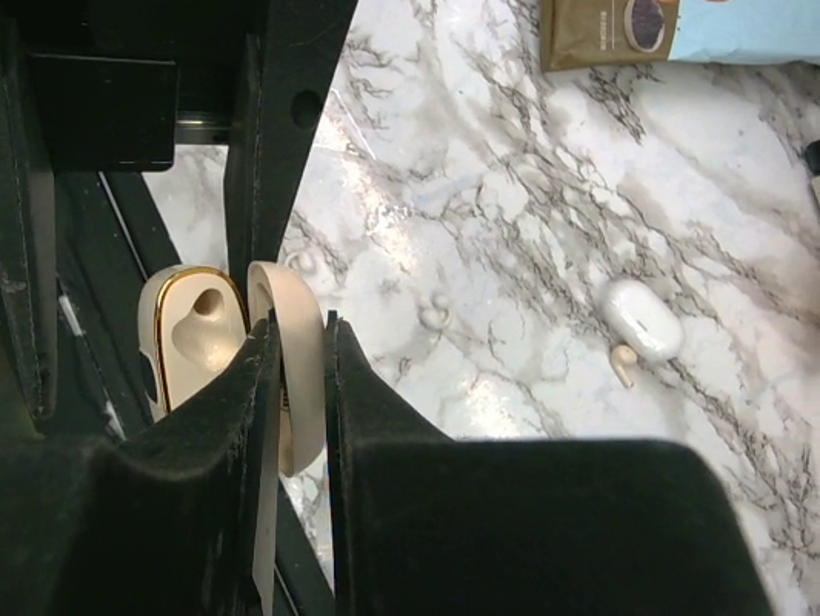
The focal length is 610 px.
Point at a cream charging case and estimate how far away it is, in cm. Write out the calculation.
Location: (277, 288)
Edges: (276, 266), (313, 458)
Span in the image = √((313 − 276)² + (458 − 266)²) = 196 px
Physical span ≈ 4.6 cm
Depth = focal length × physical span / span in the image = 610 × 4.6 / 196 = 14.3 cm
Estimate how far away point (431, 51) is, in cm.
51.2
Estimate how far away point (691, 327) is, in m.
0.461
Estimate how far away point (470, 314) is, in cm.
47.2
